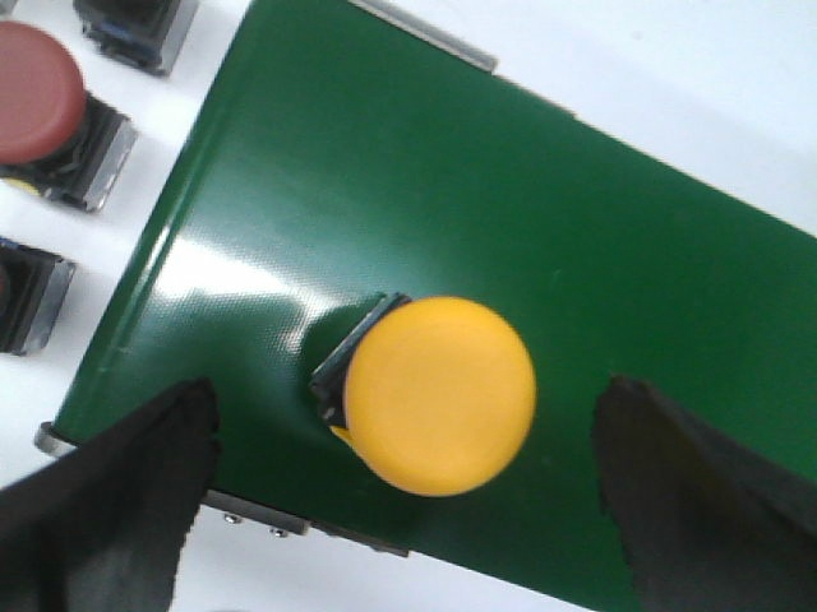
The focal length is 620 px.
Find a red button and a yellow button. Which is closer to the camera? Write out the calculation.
Red button: at (41, 79), depth ≈ 17.0 cm
Yellow button: at (441, 381), depth ≈ 13.2 cm
Compare the depths: 13.2 < 17.0
Answer: yellow button
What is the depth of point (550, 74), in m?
0.289
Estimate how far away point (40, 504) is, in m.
0.068
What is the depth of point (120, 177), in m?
0.244
